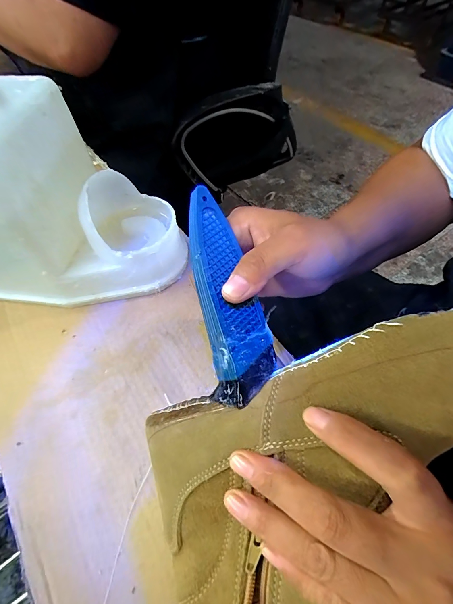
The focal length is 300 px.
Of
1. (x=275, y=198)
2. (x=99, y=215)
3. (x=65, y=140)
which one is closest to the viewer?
(x=65, y=140)

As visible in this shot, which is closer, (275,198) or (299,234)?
(299,234)

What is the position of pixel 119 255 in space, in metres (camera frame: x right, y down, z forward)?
(-0.096, -0.042, 0.271)

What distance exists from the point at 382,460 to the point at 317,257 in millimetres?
114

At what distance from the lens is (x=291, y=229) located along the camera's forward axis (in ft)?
0.614

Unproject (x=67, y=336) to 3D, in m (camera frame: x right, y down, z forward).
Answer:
(-0.154, 0.034, 0.294)

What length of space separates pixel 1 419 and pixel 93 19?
52.4 cm

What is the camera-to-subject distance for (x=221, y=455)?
0.164 metres

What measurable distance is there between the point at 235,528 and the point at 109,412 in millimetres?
139

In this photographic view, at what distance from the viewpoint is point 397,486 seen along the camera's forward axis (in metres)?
0.118

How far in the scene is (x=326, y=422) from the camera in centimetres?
13.8

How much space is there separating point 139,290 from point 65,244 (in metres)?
0.078

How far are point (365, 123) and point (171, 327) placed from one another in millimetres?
2135

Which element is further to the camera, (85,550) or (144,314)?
(144,314)

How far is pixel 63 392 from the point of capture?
0.264m

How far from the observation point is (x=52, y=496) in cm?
22.1

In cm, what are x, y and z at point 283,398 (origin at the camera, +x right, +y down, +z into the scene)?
(3.0, 5.1, 16.0)

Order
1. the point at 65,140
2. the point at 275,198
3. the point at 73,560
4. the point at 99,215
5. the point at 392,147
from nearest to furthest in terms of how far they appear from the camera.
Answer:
the point at 73,560
the point at 65,140
the point at 99,215
the point at 275,198
the point at 392,147

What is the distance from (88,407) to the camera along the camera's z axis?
25.7 cm

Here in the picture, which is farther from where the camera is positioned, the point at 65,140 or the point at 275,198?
the point at 275,198

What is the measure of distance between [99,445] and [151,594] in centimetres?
10.3

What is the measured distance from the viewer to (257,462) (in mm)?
155

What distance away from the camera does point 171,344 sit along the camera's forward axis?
287 mm
